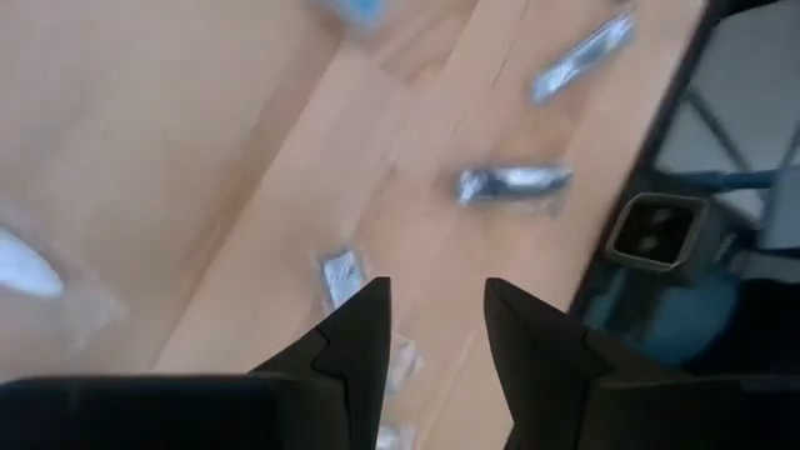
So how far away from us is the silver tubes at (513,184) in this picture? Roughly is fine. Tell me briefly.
The silver tubes at (513,184) lies at roughly 21 cm from the camera.
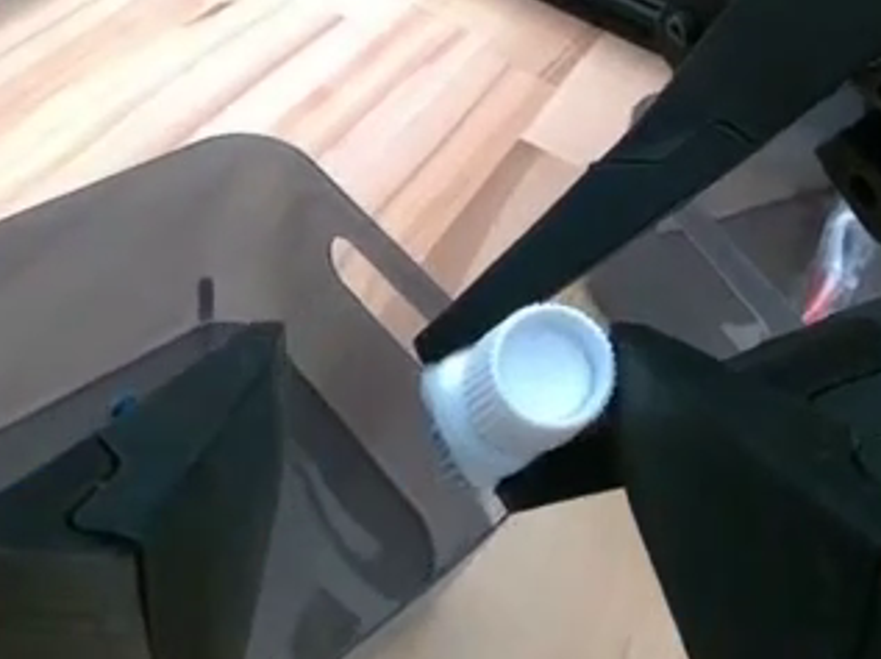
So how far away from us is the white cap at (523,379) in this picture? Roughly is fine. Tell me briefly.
The white cap at (523,379) lies at roughly 11 cm from the camera.
